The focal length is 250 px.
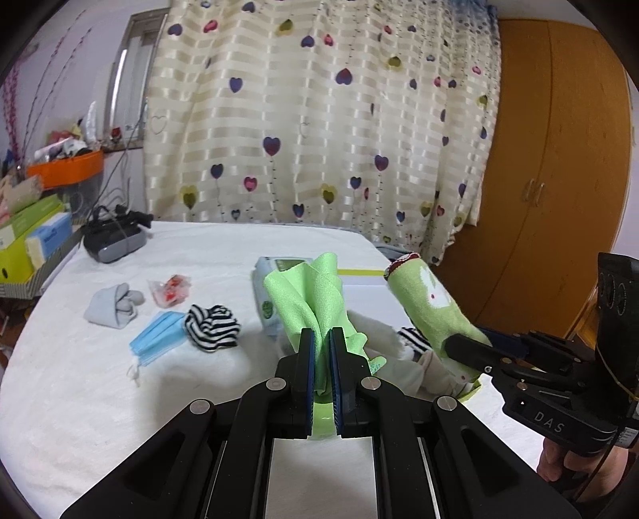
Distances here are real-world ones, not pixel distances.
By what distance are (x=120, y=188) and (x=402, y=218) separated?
1106 mm

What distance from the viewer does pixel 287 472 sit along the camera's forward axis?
0.168m

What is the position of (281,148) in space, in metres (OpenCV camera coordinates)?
(-0.119, -0.390, 0.707)

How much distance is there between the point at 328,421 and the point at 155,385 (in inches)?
7.53

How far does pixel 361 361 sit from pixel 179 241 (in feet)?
1.698

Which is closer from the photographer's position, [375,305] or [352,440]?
[352,440]

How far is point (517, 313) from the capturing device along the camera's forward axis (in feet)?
2.502

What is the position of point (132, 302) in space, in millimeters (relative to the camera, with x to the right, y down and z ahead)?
(-262, 43, 271)

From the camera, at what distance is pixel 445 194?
95.0cm

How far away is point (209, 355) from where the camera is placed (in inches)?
10.44

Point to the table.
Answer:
(100, 391)

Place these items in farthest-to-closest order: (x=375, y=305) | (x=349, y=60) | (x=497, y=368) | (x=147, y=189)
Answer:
(x=349, y=60) → (x=147, y=189) → (x=375, y=305) → (x=497, y=368)

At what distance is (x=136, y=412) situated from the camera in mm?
170

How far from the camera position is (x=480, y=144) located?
79.4 centimetres

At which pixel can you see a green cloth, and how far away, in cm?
(308, 296), 14.5 cm

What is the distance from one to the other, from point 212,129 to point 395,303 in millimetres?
658

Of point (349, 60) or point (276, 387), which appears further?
point (349, 60)

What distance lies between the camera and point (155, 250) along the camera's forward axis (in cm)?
42.9

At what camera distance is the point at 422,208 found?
3.303 feet
